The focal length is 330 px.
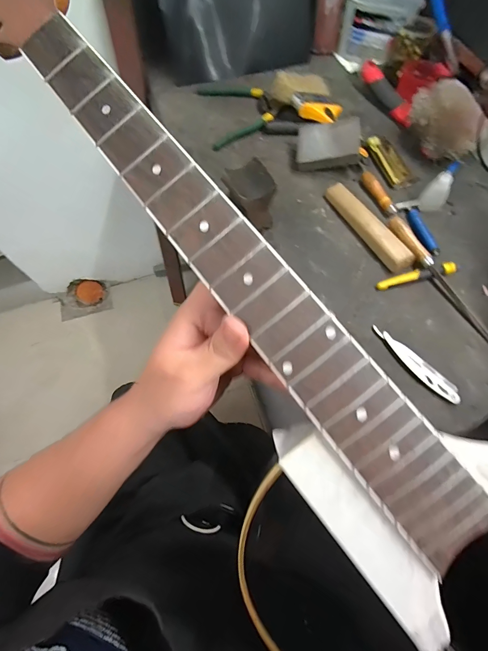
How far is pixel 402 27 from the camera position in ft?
1.964

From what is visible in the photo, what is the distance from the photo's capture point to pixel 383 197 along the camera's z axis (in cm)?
52.6

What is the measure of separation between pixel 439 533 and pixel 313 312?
15.6cm

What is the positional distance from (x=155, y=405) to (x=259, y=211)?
0.333m

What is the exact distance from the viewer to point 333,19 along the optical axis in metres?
0.654

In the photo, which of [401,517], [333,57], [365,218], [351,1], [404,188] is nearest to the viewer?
[401,517]

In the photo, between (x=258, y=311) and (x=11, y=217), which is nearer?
(x=258, y=311)

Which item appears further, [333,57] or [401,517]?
[333,57]

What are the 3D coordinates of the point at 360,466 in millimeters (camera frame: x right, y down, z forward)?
(74, 90, 210)

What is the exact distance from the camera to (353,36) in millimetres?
637

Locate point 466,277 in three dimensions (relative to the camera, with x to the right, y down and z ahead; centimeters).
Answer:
(33.0, -7.1, 48.9)

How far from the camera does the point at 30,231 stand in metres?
1.156

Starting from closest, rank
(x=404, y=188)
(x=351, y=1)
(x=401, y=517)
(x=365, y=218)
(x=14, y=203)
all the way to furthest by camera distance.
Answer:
(x=401, y=517), (x=365, y=218), (x=404, y=188), (x=351, y=1), (x=14, y=203)

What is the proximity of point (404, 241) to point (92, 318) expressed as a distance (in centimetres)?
117.8

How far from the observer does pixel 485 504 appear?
201mm

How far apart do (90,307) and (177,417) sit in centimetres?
122.6

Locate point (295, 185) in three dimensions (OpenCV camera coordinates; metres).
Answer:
(0.088, -0.238, 0.561)

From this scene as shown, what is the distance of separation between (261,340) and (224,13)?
0.780 meters

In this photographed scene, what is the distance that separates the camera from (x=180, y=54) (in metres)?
0.643

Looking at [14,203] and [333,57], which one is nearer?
[333,57]

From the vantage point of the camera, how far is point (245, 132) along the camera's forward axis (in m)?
0.606

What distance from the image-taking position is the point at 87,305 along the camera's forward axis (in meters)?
1.378

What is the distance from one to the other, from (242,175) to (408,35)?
461 millimetres
